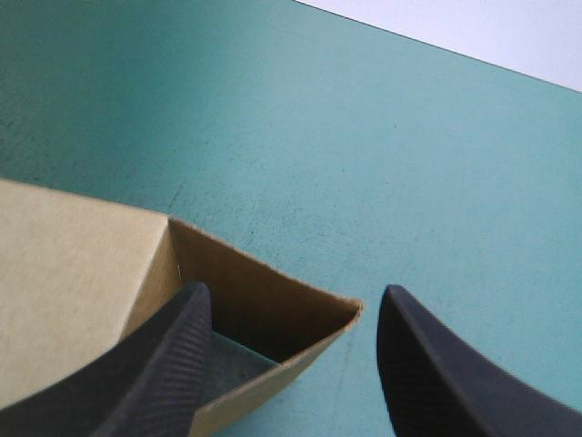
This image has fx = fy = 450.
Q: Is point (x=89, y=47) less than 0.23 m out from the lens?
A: no
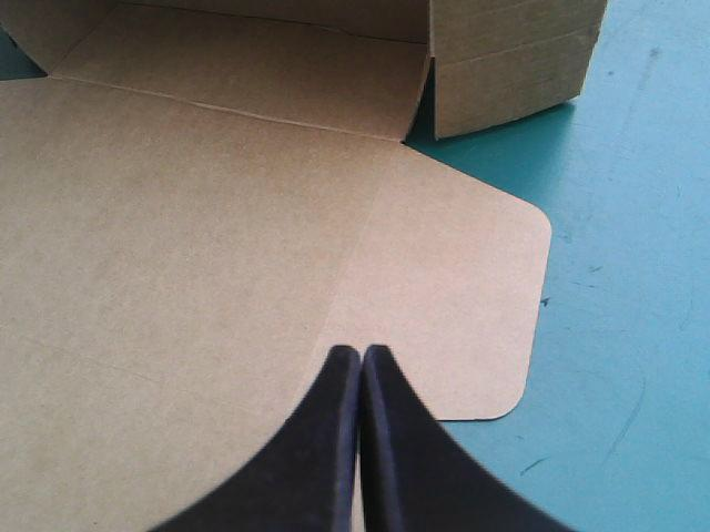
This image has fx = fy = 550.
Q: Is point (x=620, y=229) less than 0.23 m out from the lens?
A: no
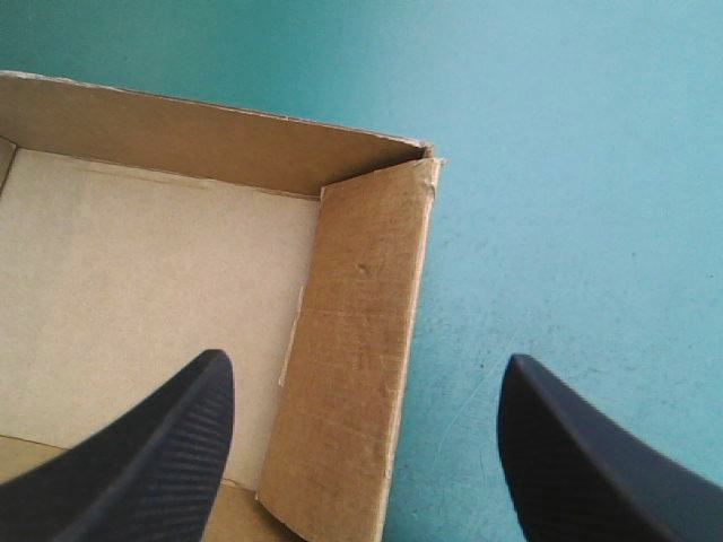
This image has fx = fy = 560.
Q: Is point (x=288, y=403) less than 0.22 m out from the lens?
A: no
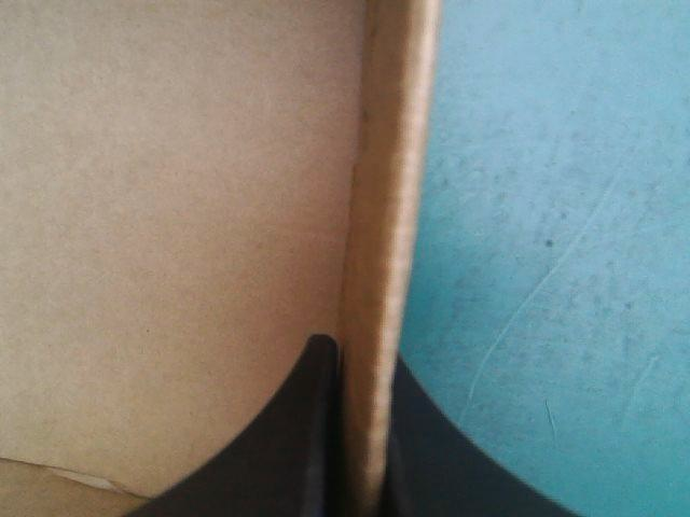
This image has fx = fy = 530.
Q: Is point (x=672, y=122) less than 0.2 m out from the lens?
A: yes
